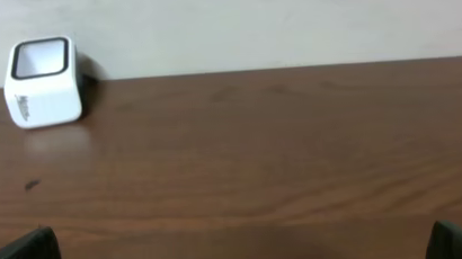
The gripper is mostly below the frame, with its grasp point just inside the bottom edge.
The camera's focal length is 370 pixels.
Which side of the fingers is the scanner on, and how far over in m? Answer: 0.245 m to the left, approximately.
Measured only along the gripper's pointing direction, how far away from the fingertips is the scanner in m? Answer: The scanner is 0.366 m ahead.
